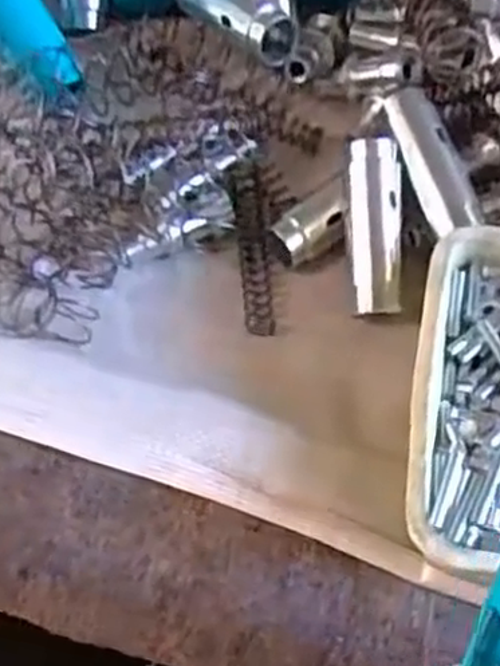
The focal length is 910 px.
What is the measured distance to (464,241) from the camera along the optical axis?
0.352 m

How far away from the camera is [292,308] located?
0.383 meters

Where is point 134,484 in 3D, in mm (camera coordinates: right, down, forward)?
(-43, 57, 339)

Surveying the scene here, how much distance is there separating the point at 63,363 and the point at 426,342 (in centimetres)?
13.9

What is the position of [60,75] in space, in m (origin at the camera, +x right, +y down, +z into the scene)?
(-0.081, -0.109, 0.413)

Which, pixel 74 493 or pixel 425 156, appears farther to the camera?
pixel 425 156

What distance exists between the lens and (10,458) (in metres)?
0.342

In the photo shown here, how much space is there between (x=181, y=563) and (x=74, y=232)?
14.5 centimetres

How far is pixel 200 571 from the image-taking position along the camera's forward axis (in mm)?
330

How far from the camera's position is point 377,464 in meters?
0.335

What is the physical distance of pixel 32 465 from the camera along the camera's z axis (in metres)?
0.342

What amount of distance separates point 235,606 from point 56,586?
0.225 feet

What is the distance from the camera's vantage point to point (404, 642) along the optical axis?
31.0 centimetres

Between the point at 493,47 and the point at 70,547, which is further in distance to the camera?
the point at 493,47

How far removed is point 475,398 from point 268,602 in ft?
0.347

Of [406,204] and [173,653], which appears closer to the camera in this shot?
[173,653]

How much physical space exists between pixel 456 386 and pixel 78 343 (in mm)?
148

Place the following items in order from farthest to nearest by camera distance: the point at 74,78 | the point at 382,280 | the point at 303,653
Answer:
the point at 74,78 → the point at 382,280 → the point at 303,653

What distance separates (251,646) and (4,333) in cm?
15.4

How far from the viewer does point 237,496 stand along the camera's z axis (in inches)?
12.79

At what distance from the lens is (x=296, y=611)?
0.319m

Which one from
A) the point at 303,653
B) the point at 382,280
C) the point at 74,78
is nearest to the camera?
the point at 303,653

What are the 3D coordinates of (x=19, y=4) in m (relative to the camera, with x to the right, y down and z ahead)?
(-0.100, -0.141, 0.422)
